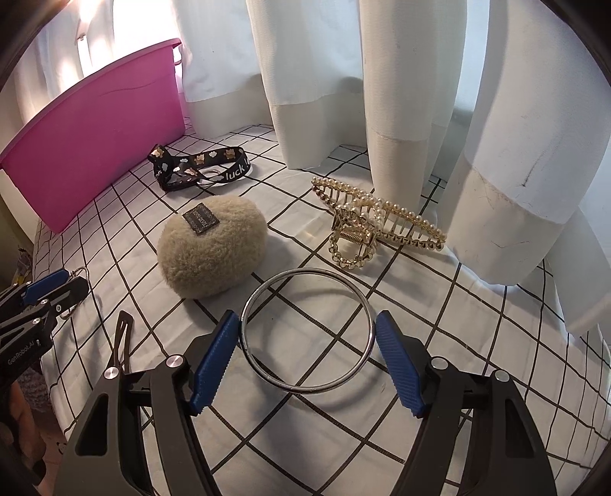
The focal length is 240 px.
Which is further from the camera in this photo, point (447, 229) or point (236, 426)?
point (447, 229)

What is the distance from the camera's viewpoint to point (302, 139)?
0.205 metres

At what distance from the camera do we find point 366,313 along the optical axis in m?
0.133

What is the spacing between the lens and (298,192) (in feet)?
0.675

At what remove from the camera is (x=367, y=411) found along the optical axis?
100mm

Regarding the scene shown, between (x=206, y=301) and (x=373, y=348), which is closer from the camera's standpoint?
(x=373, y=348)

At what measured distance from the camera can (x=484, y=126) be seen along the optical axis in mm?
87

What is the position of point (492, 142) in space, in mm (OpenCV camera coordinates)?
(100, -63, 86)

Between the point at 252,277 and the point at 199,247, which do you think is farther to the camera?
the point at 252,277

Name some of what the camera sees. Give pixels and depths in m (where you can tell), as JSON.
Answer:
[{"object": "black patterned lanyard", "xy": [199, 168]}, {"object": "brown hair clip", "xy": [120, 340], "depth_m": 0.123}, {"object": "fluffy beige pom-pom", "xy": [210, 252], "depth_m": 0.123}, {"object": "larger silver bangle", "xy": [371, 324]}]

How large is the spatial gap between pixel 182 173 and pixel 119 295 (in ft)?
0.429

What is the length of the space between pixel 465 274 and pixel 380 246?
69 mm

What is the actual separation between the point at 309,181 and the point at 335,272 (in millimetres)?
104

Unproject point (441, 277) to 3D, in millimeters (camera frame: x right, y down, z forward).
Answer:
(93, 12, 145)

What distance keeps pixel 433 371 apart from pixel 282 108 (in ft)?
0.728

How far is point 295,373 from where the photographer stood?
11.6 centimetres

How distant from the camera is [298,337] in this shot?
5.05 inches

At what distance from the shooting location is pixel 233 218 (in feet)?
0.439
